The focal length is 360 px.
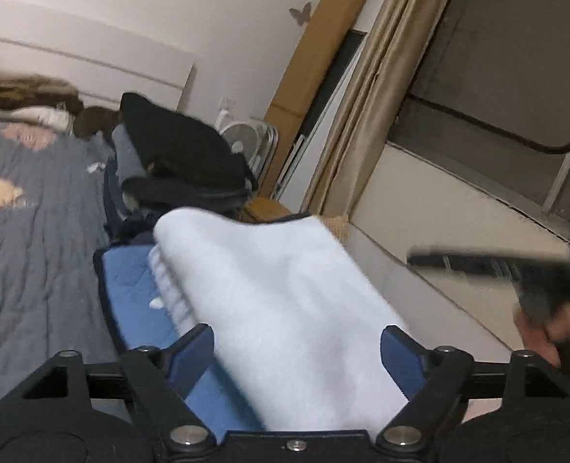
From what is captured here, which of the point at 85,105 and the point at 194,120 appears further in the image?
the point at 85,105

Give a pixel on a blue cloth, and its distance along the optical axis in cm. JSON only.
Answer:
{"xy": [131, 282], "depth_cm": 39.5}

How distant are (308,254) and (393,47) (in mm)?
1272

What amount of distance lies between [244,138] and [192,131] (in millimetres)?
978

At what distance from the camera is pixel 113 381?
0.283ft

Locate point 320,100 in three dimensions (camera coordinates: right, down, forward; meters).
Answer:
(0.177, -0.673, 1.803)

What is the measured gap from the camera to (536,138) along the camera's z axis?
3.439ft

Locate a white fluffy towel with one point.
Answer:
(282, 301)

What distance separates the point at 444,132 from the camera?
4.432 ft

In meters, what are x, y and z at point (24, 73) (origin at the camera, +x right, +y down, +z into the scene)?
(-1.084, -0.660, 1.135)

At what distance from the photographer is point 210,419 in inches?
10.03

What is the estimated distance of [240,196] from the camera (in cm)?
79.8

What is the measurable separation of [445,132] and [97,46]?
1.611m

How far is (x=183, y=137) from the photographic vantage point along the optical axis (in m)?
0.792

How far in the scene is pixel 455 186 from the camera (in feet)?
3.929

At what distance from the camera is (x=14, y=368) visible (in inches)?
13.80

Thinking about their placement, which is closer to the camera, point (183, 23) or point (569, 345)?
point (569, 345)

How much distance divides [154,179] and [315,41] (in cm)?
146.1

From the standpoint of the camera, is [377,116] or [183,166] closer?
[183,166]
